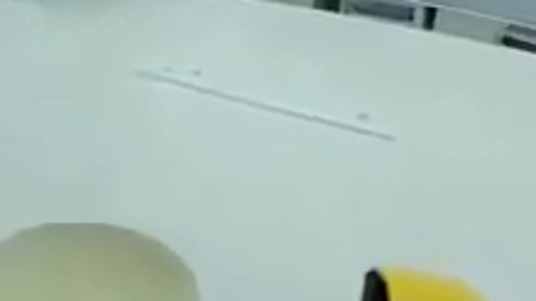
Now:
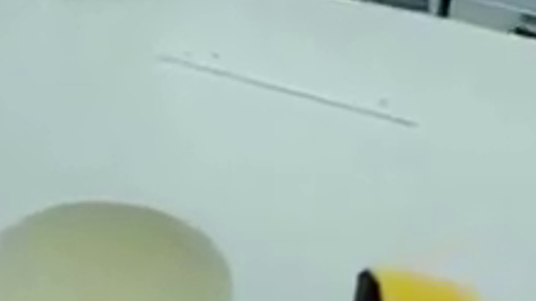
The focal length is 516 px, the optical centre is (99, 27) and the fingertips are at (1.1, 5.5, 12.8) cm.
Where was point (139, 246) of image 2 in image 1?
[117, 263]
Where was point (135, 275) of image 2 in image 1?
[113, 290]
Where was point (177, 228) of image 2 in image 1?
[153, 248]
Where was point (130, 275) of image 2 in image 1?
[109, 290]
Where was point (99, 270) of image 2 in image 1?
[79, 285]
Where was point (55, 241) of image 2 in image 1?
[38, 257]
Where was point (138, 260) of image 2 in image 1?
[116, 276]
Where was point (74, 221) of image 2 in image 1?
[57, 239]
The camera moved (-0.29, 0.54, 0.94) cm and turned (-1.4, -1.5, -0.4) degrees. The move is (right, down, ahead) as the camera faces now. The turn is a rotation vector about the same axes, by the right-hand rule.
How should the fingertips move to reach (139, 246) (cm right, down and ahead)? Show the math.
Same point in image 1: (117, 263)
Lens distortion: too large to triangulate
Depth by eye ~ 15.1 cm
Right of the camera ~ 1.3 cm
Down from the camera ~ 6.8 cm
Offset = (right, down, depth) - fingertips = (1.3, 6.8, 15.1) - (1.1, 5.5, 12.8) = (0.2, 1.3, 2.3) cm
Between the fingers? no
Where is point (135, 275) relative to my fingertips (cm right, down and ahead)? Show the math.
Same point in image 1: (113, 290)
Lens distortion: too large to triangulate
Depth by eye ~ 13.6 cm
Right of the camera ~ 1.0 cm
Down from the camera ~ 7.1 cm
Offset = (right, down, depth) - fingertips = (1.0, 7.1, 13.6) - (1.1, 5.5, 12.8) = (-0.1, 1.6, 0.8) cm
Between the fingers? maybe
